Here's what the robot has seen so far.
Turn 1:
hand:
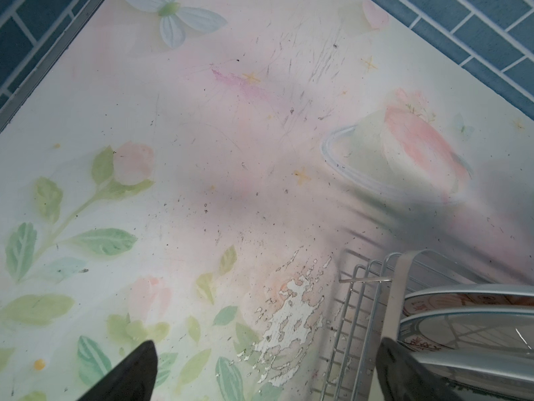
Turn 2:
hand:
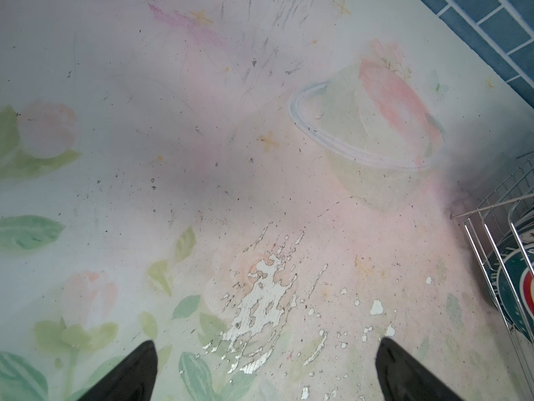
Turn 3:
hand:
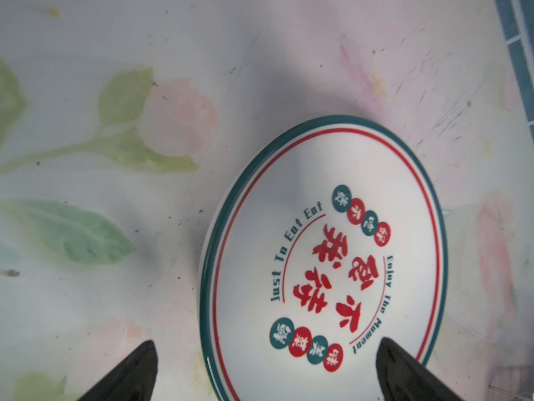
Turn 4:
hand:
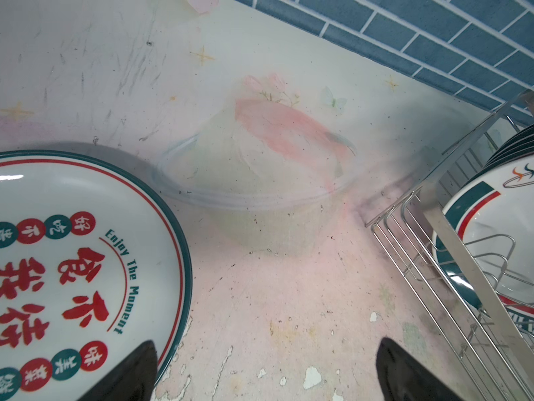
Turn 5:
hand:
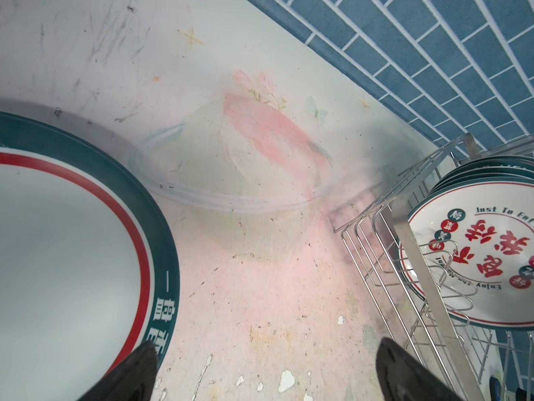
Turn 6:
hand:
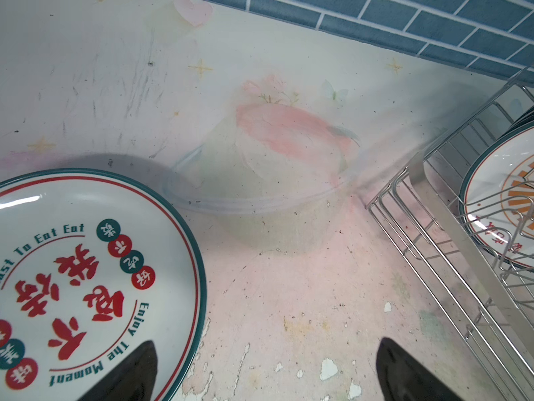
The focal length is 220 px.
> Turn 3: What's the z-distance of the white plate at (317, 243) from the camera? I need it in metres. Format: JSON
{"result_m": 0.15}
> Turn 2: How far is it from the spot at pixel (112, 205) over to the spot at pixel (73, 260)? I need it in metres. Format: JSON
{"result_m": 0.05}
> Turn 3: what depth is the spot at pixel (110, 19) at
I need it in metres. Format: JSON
{"result_m": 0.13}
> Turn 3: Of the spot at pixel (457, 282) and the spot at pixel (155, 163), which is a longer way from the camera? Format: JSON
{"result": "spot at pixel (457, 282)"}
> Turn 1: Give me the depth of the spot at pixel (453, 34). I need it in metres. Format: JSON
{"result_m": 0.43}
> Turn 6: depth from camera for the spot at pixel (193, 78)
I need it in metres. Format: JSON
{"result_m": 0.30}
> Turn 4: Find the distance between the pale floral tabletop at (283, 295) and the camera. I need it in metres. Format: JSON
{"result_m": 0.23}
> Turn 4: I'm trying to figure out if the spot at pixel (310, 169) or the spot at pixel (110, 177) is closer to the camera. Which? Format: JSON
{"result": "spot at pixel (110, 177)"}
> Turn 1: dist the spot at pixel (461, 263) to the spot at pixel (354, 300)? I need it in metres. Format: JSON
{"result_m": 0.19}
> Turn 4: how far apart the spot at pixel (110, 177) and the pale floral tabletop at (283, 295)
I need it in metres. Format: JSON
{"result_m": 0.19}
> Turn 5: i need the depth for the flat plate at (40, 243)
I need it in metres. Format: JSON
{"result_m": 0.15}
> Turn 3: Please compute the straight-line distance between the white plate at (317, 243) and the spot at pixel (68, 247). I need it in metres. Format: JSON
{"result_m": 0.14}
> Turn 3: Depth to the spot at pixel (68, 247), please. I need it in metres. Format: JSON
{"result_m": 0.11}
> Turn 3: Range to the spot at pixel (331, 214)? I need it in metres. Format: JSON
{"result_m": 0.16}
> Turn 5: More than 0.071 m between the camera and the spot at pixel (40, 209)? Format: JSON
{"result": true}
